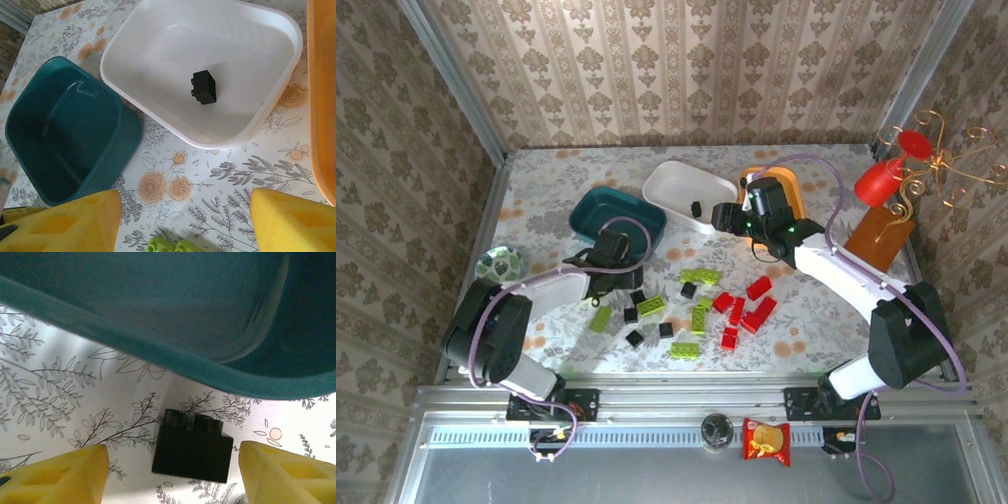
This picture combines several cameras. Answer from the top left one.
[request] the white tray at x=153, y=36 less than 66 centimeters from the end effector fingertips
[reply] Yes.
